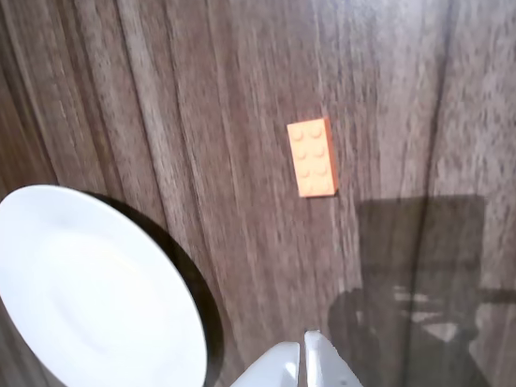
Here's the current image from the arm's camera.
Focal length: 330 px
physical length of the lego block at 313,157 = 3.5 cm
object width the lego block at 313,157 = 1.9 cm
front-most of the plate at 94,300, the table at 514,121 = the table
